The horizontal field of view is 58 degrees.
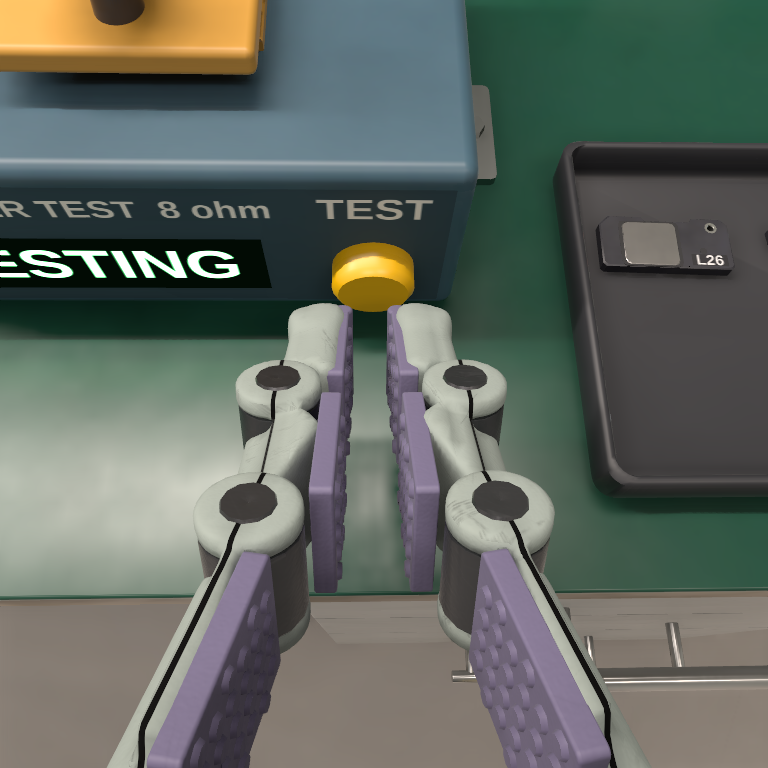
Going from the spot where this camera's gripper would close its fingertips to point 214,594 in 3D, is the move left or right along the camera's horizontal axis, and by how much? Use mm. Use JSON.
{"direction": "left", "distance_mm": 17}

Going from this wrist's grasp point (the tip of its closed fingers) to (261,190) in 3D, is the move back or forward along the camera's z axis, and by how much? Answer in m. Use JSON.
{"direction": "forward", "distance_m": 0.018}

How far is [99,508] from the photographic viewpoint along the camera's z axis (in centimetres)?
18.4

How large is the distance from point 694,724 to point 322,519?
3.099 feet

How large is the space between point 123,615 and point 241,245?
2.756 feet

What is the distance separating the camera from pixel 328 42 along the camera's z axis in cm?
16.9

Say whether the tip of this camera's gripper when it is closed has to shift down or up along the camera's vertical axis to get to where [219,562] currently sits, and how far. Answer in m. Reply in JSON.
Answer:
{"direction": "down", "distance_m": 0.021}

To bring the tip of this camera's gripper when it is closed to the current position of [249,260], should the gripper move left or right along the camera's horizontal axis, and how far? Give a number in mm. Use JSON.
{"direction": "left", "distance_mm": 33}

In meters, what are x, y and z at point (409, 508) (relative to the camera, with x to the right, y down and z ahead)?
(0.004, 0.019, 0.103)

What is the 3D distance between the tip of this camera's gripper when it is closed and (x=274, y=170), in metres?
0.056

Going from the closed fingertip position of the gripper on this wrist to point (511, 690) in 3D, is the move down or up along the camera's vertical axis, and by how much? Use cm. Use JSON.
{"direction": "down", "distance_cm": 3.5}

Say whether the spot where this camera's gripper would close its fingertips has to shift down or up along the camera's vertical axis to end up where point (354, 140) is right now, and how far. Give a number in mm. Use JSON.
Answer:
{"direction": "up", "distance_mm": 57}

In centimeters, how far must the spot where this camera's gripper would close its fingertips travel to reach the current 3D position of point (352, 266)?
4.9

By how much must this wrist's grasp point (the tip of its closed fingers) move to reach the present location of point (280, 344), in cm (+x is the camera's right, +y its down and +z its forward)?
(-2.8, -1.3, 6.4)

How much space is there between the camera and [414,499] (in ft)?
0.329

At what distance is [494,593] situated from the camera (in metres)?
0.085

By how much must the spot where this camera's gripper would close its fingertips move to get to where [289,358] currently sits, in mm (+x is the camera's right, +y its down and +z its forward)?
(-15, -6, -10)

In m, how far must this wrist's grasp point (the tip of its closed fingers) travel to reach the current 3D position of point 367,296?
0.052

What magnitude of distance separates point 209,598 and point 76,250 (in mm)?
127

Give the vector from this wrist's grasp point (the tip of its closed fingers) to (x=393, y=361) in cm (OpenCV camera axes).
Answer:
(0.5, -0.6, 0.1)
